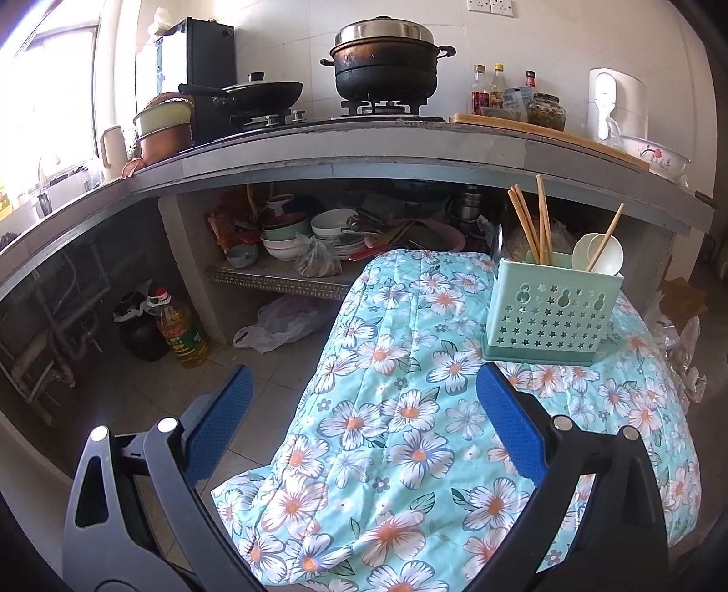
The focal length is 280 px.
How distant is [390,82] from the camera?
520 mm

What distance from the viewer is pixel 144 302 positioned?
2.713 feet

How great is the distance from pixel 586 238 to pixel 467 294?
222 millimetres

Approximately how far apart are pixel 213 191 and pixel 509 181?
94.0cm

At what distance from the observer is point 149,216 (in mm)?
985

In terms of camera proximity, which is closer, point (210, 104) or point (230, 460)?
point (230, 460)

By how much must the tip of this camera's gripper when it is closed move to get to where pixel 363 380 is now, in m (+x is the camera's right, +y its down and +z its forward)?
(-0.003, 0.078, 0.203)

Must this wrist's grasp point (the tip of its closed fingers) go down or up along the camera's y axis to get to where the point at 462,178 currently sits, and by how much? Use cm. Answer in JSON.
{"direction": "up", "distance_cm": 24.6}

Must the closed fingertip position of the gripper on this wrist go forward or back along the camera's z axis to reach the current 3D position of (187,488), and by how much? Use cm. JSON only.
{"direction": "back", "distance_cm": 8.7}

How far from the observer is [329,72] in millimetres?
846

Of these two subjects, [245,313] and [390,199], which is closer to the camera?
[390,199]

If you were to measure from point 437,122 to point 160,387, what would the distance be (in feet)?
4.151

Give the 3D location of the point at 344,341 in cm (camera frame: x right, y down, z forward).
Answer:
(-3.1, 7.6, 40.2)

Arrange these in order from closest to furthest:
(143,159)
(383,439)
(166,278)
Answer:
(383,439), (143,159), (166,278)

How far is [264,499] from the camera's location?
207mm

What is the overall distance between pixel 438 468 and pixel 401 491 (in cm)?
4.4

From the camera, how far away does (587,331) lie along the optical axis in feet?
0.957

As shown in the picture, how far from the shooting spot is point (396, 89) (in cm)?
53.8

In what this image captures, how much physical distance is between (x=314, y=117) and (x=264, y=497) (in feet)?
3.902

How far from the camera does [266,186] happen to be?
1.138 m

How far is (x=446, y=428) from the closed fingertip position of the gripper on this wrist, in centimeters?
20.3

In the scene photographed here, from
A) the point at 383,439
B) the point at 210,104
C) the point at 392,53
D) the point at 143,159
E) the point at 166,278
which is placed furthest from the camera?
the point at 166,278

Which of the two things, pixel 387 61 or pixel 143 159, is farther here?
pixel 143 159

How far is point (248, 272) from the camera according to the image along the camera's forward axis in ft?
2.796

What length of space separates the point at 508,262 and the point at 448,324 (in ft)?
0.487

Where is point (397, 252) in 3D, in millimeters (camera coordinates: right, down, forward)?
(67, -78, 582)

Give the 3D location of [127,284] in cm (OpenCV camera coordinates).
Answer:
(-115.1, -2.2, 98.2)
